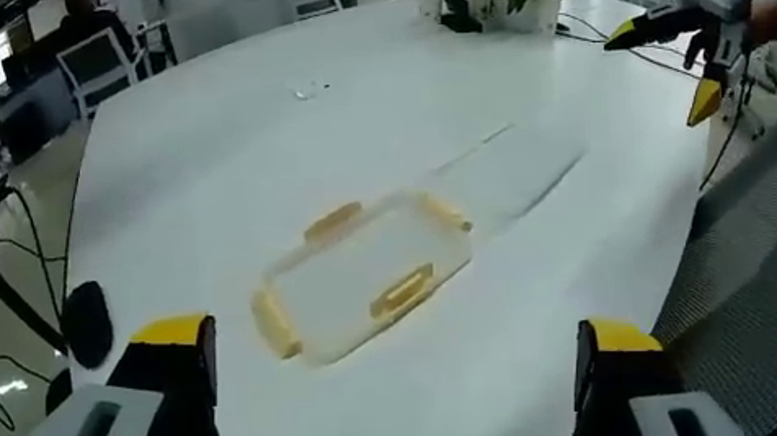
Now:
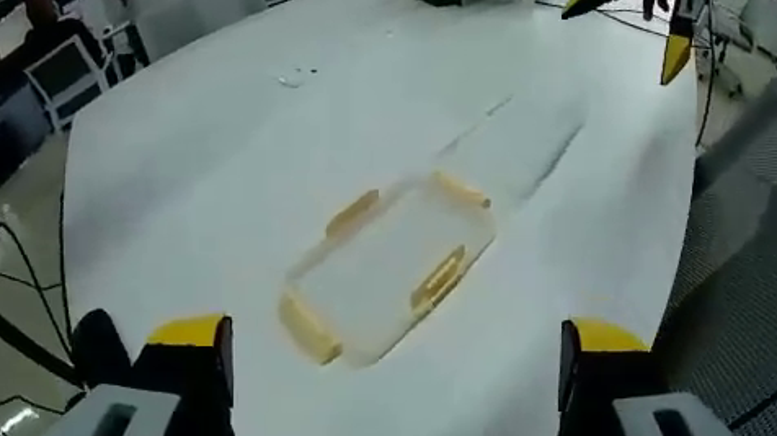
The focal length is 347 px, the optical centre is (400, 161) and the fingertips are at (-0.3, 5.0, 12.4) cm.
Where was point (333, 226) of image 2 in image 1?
[312, 231]
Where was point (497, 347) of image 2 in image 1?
[455, 364]
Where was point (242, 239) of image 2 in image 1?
[231, 235]
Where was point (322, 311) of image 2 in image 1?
[289, 309]
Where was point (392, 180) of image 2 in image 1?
[380, 194]
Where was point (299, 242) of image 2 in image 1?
[282, 243]
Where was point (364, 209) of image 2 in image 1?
[344, 220]
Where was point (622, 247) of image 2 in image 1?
[605, 279]
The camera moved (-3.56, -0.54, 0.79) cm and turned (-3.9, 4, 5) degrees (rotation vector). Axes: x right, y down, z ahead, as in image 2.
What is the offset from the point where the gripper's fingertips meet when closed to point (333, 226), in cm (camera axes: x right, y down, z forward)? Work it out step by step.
Match in image 1: (312, 231)
Lens distortion: small
Without the rotation = (312, 231) rotated by (3.9, -4, -5) degrees = (292, 216)
Shift in x = 292 − 333 = -41 px
Pixels from centre = 292 − 400 = -108 px
Depth = (focal length × move right − pixels from centre × move ahead) / shift = (347 × (-3.56) − (-108) × 0.79) / (-41) = (-1235.32 − (-85.32)) / (-41) = -1150 / (-41) = 28.0 cm
Right of the camera ≈ -5.6 cm
Down from the camera ≈ 5.4 cm
Offset = (right, down, depth) − fingertips = (-5.6, 5.4, 28.0) − (-0.3, 5.0, 12.4) = (-5.3, 0.4, 15.6) cm
Between the fingers? no
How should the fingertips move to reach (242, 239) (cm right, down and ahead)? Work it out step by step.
Match in image 1: (231, 235)
Lens distortion: too large to triangulate
Depth ≈ 31.1 cm
Right of the camera ≈ -15.6 cm
Down from the camera ≈ 7.7 cm
Offset = (right, down, depth) − fingertips = (-15.6, 7.7, 31.1) − (-0.3, 5.0, 12.4) = (-15.3, 2.7, 18.7) cm
Between the fingers? no
